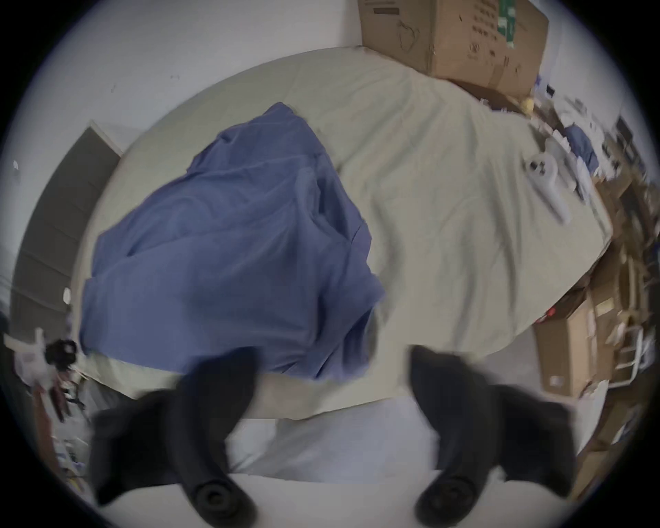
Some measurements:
What's the depth of the spot at (180, 251) in this frame?
1: 15.9 inches 2: 9.3 inches
2
Estimate the true distance between the spot at (443, 249) and the spot at (182, 276).
1: 12.9 inches 2: 24.8 inches 3: 47.8 inches 4: 92.1 inches
1
Say whether the spot at (407, 235) is located less than 9.3 inches from the camera that shot this.
1: No 2: Yes
2
I'd like the distance from the camera to the spot at (374, 140).
1: 9.3 inches 2: 15.4 inches
1
